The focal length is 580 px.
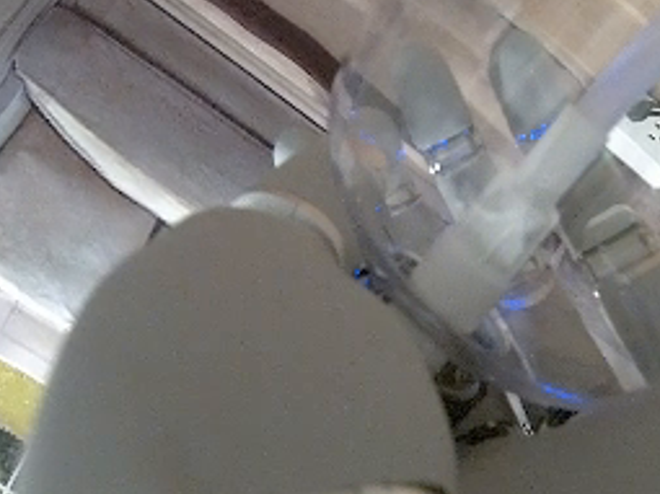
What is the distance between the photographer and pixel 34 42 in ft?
2.01

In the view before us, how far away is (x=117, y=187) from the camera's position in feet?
2.00

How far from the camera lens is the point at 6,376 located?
0.63 metres

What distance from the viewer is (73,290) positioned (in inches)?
24.23

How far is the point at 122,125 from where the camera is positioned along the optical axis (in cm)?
61.0

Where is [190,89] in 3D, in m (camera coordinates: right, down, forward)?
(-0.140, -0.147, 0.621)

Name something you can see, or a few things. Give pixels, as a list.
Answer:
- dispenser bottle (438, 99)

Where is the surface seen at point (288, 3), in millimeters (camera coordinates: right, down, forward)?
(-40, -237, 645)

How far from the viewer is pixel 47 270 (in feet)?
2.01

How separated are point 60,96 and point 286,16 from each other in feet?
0.79

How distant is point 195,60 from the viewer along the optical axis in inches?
24.56

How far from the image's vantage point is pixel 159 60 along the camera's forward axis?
61.9cm
